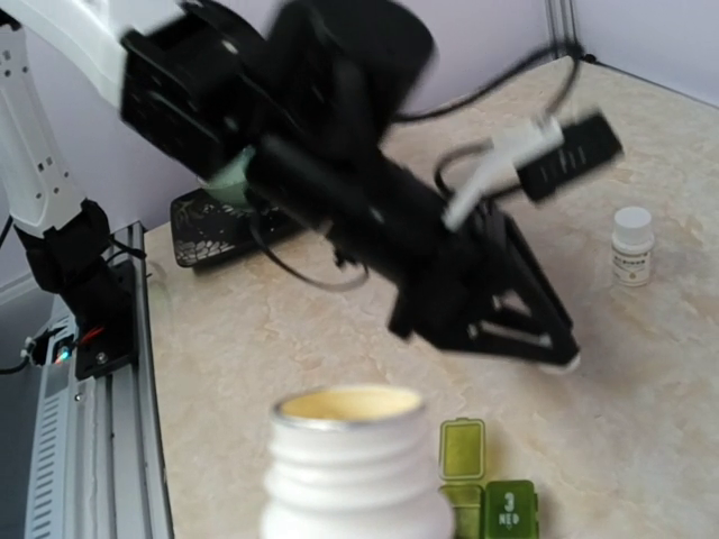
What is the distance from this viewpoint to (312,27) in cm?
22.9

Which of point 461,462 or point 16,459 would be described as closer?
point 461,462

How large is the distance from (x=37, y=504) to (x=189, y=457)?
0.145 m

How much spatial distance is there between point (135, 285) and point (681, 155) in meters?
0.636

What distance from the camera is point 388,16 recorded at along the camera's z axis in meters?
0.243

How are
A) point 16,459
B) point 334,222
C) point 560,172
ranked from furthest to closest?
1. point 16,459
2. point 334,222
3. point 560,172

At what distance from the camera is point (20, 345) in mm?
635

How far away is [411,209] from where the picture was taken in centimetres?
28.0

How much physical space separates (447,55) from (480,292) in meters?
0.668

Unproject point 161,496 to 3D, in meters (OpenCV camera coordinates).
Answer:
(-0.146, 0.173, 0.406)

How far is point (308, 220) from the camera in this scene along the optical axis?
0.295m

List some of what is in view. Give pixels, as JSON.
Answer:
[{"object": "open white bottle", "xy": [351, 477]}]

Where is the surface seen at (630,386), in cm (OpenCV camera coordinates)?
(19.1, 8.1, 36.9)

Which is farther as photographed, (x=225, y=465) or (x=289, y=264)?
(x=289, y=264)

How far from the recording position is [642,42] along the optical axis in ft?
2.418

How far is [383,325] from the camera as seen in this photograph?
0.490 metres

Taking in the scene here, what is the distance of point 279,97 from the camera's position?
0.258 meters

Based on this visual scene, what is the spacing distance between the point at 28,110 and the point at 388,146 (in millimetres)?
460
